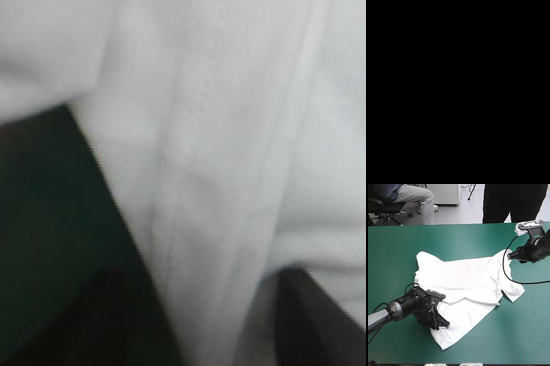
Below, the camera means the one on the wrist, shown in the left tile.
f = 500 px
Checking: how far is the point at x=264, y=255 from my camera right now? In centimetres, please. Reply in plain English.
The range from the camera to the point at x=264, y=255 is 10.5 centimeters.

Checking: how far is the T-shirt near x=215, y=210 from my camera right now? In centimetres, please. Reply in plain English.
The range from the camera to the T-shirt near x=215, y=210 is 10.1 centimeters.

Checking: how far is the point at x=325, y=169 from my camera right now? In centimetres, please. Reply in plain English.
The range from the camera to the point at x=325, y=169 is 10.2 centimeters.

Checking: how far is the point at x=347, y=207 from my camera right now? In centimetres, please. Reply in plain English.
The range from the camera to the point at x=347, y=207 is 10.4 centimeters.

Checking: how far is the point at x=283, y=77 from my camera right now? In centimetres, please. Reply in plain English.
The range from the camera to the point at x=283, y=77 is 9.4 centimeters.

Checking: how far is the point at x=225, y=46 from my camera right now? In centimetres, please. Reply in plain English.
The range from the camera to the point at x=225, y=46 is 9.2 centimeters.

The point at x=347, y=207 to the T-shirt near x=215, y=210, how far? In centimetres, please. Reply in plain English.
Between the point at x=347, y=207 and the T-shirt near x=215, y=210, the distance is 2.8 centimeters.

How far away from the viewer does the point at x=320, y=227 sit? In centimetres, please. Reply in plain English.
From where the picture was taken, the point at x=320, y=227 is about 10.6 centimeters away.

